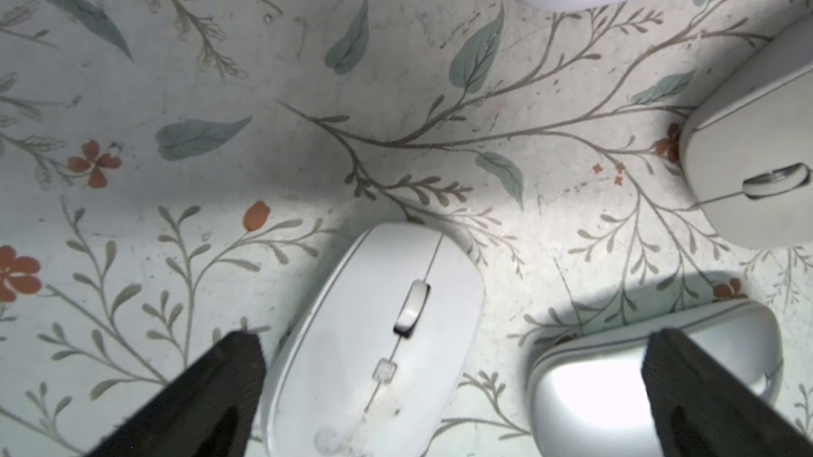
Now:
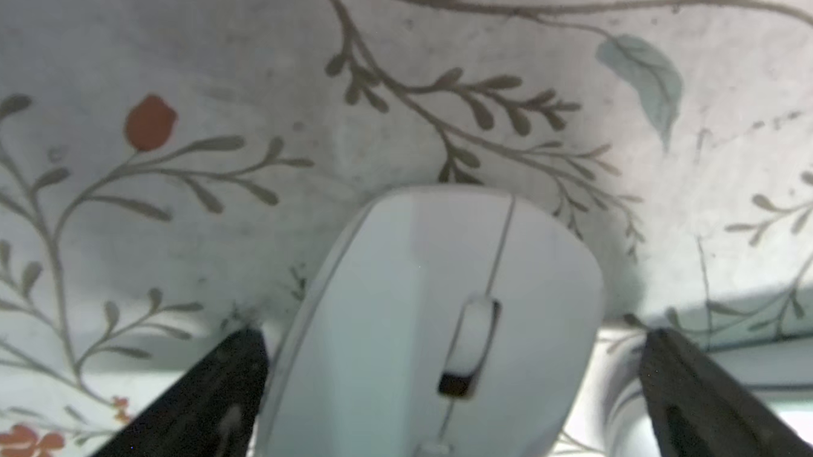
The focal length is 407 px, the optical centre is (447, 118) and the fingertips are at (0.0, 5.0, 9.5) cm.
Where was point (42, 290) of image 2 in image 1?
[179, 323]
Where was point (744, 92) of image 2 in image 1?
[554, 174]
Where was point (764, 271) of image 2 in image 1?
[601, 278]
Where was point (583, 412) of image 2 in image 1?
[513, 398]
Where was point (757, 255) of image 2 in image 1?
[592, 267]
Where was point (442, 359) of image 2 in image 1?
[396, 314]
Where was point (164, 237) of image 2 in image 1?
[254, 282]
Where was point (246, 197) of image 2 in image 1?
[301, 253]
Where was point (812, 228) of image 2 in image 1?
[618, 247]
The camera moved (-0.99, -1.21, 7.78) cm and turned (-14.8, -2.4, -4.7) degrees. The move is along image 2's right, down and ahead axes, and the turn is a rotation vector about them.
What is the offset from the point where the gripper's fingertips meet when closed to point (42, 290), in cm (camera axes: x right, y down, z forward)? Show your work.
In image 1: (179, 323)
Lens distortion: small
Without the rotation = (179, 323) rotated by (14.8, 2.4, 4.7) degrees = (213, 182)
Shift in x = 213 − 42 = 171 px
Pixels from centre = 213 − 447 = -234 px
Depth = (focal length × move right − pixels from centre × move ahead) / shift = (407 × (-0.99) − (-234) × 7.78) / 171 = (-402.93 − (-1820.52)) / 171 = 1417.59 / 171 = 8.3 cm
Right of the camera ≈ -8.3 cm
Down from the camera ≈ 3.3 cm
Offset = (right, down, depth) − fingertips = (-8.3, 3.3, 8.3) − (0.0, 5.0, 9.5) = (-8.3, -1.7, -1.2) cm
If I closed now, would that point be between the fingertips? no
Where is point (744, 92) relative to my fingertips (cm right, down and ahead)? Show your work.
In image 1: (554, 174)
Lens distortion: small
Without the rotation = (554, 174) rotated by (14.8, 2.4, 4.7) degrees = (571, 78)
Shift in x = 571 − 744 = -173 px
Pixels from centre = 571 − 447 = 124 px
Depth = (focal length × move right − pixels from centre × move ahead) / shift = (407 × (-0.99) − 124 × 7.78) / (-173) = (-402.93 − 964.72) / (-173) = -1367.65 / (-173) = 7.9 cm
Right of the camera = (x − centre x) × depth / focal length = (744 − 447) × 7.9 / 407 = 5.8 cm
Down from the camera = (y − centre y) × depth / focal length = (92 − 118) × 7.9 / 407 = -0.5 cm
Offset = (right, down, depth) − fingertips = (5.8, -0.5, 7.9) − (0.0, 5.0, 9.5) = (5.8, -5.5, -1.6) cm
If I closed now, would that point be between the fingertips? no
